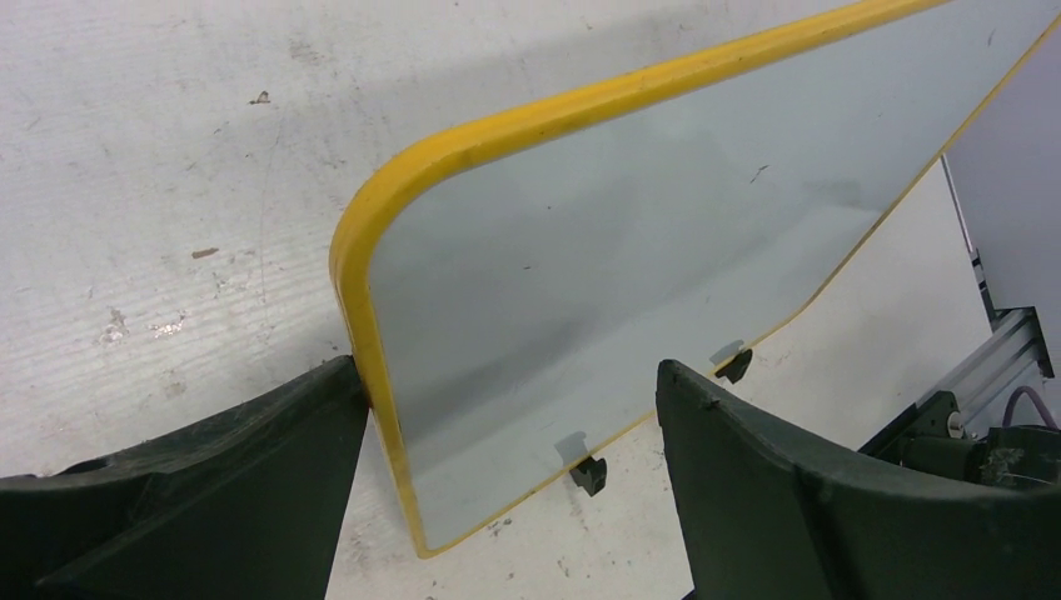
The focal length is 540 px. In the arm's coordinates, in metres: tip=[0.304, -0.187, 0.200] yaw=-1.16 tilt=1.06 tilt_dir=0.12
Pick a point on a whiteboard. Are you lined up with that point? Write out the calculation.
Whiteboard: at (624, 249)
Where the gripper would land if lowered vertically: (498, 367)
Gap right in the image ≈ 0.029 m
Gap up in the image ≈ 0.033 m
Image right, in the arm's axes = (cos(yaw), sin(yaw)) = (cos(-1.16), sin(-1.16)) = (0.399, -0.917)
Image up, in the arm's axes = (-sin(yaw), cos(yaw)) = (0.917, 0.399)
Move = gap right × image right + gap up × image up = 0.029 × (0.399, -0.917) + 0.033 × (0.917, 0.399) = (0.042, -0.013) m
Goal = tip + move = (0.304, -0.187) + (0.042, -0.013) = (0.346, -0.200) m
Length of the move = √(0.042² + (-0.013)²) = 0.044 m
Lined up (within 0.02 m)? 0.044 ≥ 0.02, so no
